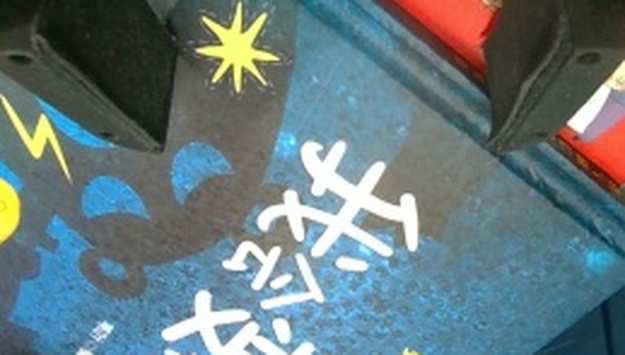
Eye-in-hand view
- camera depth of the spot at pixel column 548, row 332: 12.6 centimetres
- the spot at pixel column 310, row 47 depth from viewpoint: 9.5 centimetres
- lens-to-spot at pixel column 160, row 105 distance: 9.4 centimetres
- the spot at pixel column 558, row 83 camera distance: 6.7 centimetres
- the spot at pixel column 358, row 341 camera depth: 14.5 centimetres
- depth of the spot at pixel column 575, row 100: 7.1 centimetres
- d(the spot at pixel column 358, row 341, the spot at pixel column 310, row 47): 8.6 centimetres
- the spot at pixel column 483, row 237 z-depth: 11.1 centimetres
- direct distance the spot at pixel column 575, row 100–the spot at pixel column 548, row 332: 7.7 centimetres
